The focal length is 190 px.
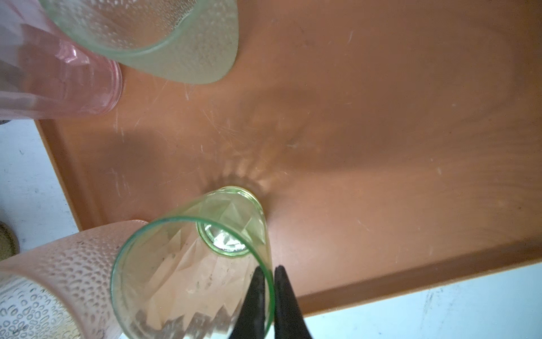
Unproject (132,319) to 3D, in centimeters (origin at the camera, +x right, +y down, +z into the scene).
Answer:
(-6.6, 6.8, 9.1)

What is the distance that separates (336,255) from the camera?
0.160 meters

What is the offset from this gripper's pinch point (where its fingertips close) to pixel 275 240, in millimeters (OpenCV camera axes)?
(5, 8, 67)

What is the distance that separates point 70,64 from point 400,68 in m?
0.214

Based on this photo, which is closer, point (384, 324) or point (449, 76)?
point (449, 76)

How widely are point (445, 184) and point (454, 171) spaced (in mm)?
11

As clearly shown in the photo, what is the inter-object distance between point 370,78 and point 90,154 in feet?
0.762

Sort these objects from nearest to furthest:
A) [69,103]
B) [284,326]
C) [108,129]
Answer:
[284,326] < [69,103] < [108,129]

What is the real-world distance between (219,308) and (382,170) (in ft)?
0.475

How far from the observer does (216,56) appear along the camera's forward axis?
4.15 inches

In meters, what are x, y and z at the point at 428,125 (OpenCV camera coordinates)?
(0.118, -0.028, 0.141)

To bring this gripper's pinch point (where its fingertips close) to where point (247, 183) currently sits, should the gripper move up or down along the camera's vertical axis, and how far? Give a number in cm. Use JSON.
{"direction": "up", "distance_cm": 3.8}

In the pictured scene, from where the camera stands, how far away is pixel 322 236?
158 millimetres

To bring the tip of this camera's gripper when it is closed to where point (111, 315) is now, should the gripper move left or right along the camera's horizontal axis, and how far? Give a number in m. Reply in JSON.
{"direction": "left", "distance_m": 0.085}

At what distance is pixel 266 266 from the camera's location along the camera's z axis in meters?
0.083

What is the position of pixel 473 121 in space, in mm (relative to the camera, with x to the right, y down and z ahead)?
(149, -31, 139)

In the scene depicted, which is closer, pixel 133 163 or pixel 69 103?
pixel 69 103

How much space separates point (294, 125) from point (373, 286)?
0.143 metres

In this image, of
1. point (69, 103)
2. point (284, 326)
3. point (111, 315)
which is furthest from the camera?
point (69, 103)

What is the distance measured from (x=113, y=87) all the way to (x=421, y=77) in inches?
8.98

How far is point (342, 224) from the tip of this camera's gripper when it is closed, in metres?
0.086

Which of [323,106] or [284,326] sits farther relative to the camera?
[323,106]

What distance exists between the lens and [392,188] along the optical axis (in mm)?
149

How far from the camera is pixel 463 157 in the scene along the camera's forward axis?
14.3 centimetres

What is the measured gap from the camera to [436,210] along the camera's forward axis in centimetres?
15.0

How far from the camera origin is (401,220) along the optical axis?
15.3 cm

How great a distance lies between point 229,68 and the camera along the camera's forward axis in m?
0.138
